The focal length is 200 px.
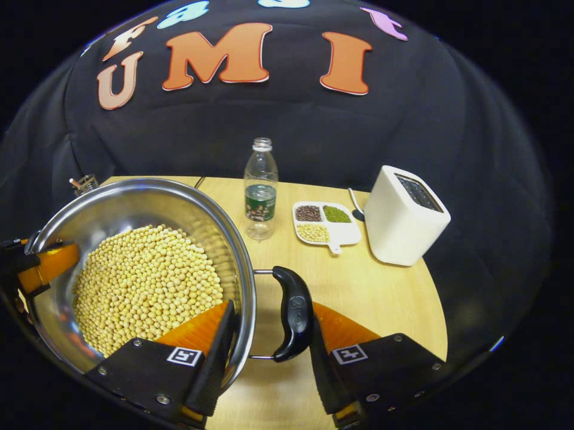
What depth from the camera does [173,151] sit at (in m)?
0.612

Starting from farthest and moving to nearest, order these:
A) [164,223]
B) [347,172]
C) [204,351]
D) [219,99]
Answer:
1. [347,172]
2. [219,99]
3. [164,223]
4. [204,351]

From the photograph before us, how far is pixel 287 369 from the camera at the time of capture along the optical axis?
0.633 feet

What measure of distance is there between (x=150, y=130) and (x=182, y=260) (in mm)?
673

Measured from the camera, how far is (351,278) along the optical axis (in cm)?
33.9

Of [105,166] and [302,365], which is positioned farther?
[105,166]

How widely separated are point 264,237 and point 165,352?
359 mm

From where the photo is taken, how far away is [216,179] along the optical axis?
2.057 ft

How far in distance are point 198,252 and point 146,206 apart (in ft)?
0.280

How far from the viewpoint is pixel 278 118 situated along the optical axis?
22.12 inches

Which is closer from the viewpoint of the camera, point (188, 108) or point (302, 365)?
point (302, 365)

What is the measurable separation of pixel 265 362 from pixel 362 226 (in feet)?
1.343

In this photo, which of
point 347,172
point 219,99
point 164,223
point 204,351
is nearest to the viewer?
point 204,351

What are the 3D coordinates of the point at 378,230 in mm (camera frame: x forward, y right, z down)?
(386, 194, 31)

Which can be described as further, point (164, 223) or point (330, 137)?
point (330, 137)

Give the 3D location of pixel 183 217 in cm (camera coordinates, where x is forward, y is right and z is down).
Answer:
(18.0, -10.3, 0.1)

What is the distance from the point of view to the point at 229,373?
6.4 centimetres

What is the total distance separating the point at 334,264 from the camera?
1.200 ft

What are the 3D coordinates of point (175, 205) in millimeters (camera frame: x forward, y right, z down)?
(174, -109, -14)

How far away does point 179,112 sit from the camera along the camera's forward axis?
0.516m

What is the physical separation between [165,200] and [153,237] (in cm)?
5.1

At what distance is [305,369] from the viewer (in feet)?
0.636

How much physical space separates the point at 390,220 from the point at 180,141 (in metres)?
0.694
